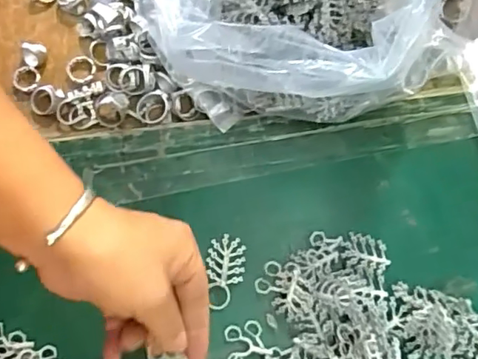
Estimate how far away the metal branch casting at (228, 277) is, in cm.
39.4
